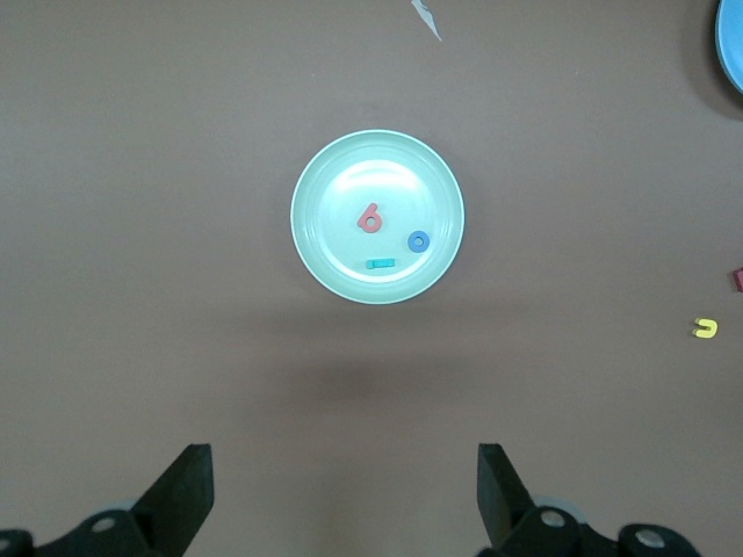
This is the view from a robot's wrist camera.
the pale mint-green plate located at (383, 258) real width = 19.6 cm
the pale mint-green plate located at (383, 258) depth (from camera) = 53.5 cm
